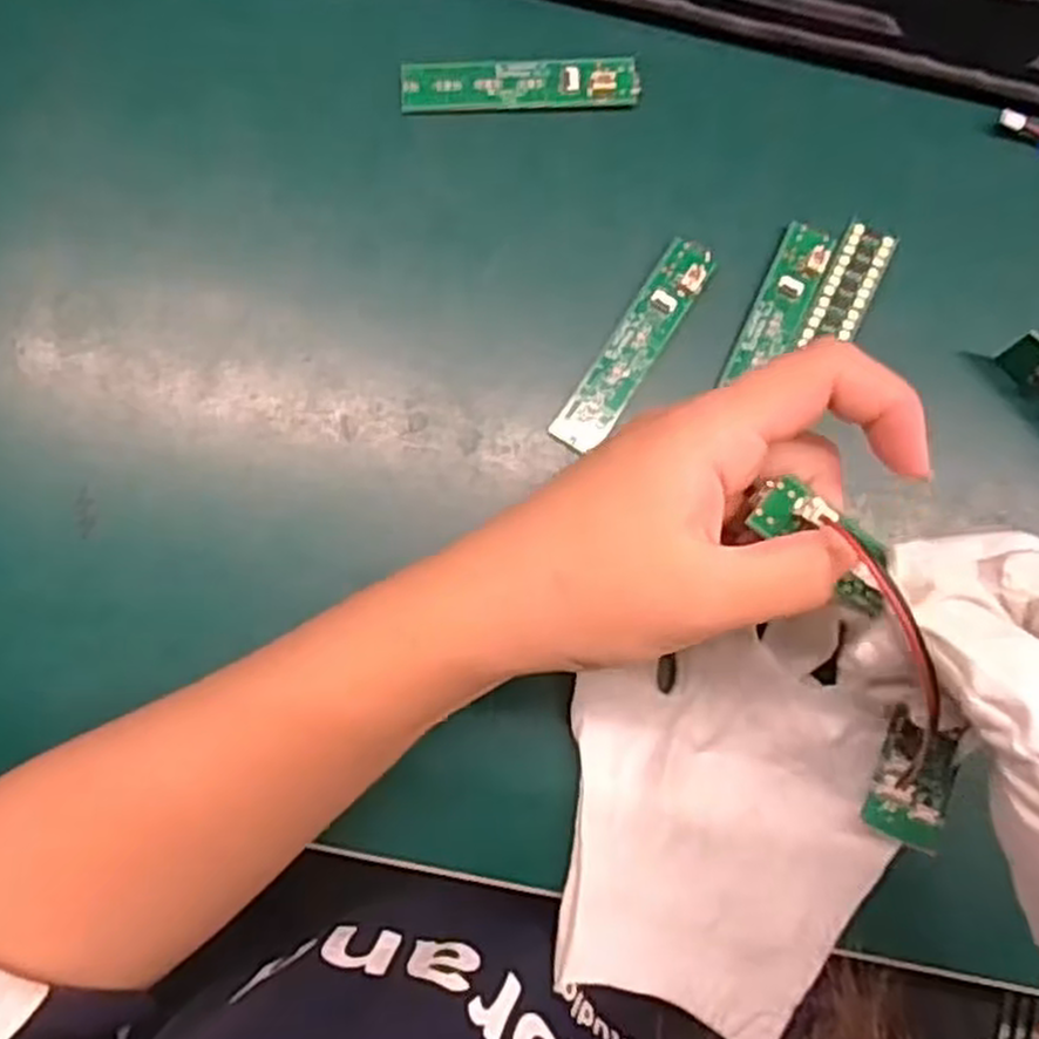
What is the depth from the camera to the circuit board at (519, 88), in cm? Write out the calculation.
Opposite edges: (399, 89), (641, 82)
Real size across the view ~ 8.6 cm
Size in the image = sqrt((641 - 399)**2 + (89 - 82)**2) = 242 px
Focal length ~ 900 px
Depth = focal length * real size / size in the image = 900 * 8.6 / 242 = 32.0 cm
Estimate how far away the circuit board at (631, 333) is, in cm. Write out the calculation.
Opposite edges: (700, 244), (568, 447)
Real size across the view ~ 8.3 cm
Size in the image = sqrt((700 - 568)**2 + (447 - 244)**2) = 242 px
Depth = focal length * real size / size in the image = 900 * 8.3 / 242 = 30.9 cm
